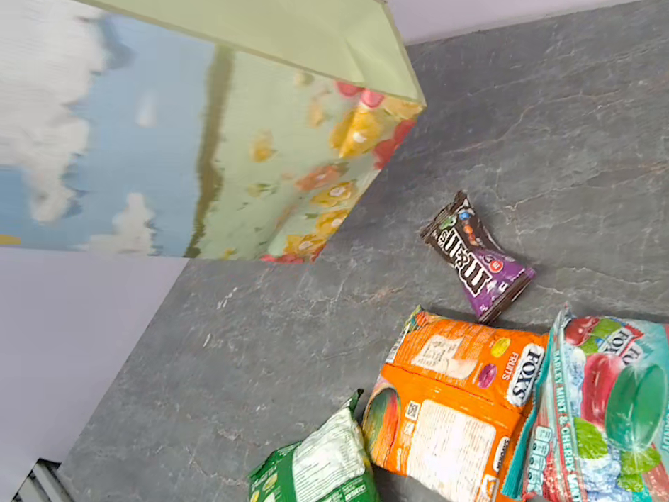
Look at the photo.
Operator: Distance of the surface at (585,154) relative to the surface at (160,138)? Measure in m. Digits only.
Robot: 0.34
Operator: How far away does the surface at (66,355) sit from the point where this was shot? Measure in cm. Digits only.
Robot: 75
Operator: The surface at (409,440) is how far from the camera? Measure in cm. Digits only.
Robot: 34
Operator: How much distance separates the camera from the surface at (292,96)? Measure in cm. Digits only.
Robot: 32
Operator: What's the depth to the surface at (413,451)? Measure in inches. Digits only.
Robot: 13
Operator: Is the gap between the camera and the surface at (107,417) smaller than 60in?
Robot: yes
